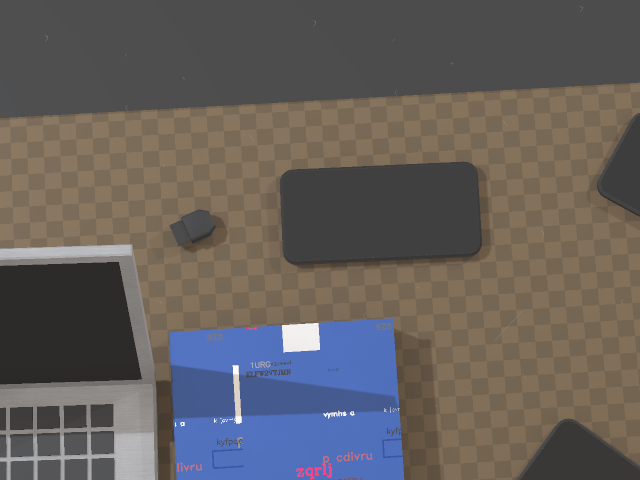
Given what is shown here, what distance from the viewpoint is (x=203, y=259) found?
1.520m

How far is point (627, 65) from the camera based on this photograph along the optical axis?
94.69 inches

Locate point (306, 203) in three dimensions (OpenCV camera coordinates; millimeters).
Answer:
(-10, -26, 1519)

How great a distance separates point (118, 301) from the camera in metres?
1.373

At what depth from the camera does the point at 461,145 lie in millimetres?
1535

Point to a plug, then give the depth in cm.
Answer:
(193,227), 151.1 cm

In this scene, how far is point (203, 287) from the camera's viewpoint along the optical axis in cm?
151.6

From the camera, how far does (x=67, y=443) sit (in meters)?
1.483

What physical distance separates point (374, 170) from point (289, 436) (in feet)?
0.671

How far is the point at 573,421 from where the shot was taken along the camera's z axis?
1.492m

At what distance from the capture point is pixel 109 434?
4.869ft

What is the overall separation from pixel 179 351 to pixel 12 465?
142 millimetres

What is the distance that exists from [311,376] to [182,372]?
0.091 meters

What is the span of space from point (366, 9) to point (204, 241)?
0.942m

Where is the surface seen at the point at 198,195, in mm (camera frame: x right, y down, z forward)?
(-88, -32, 1528)
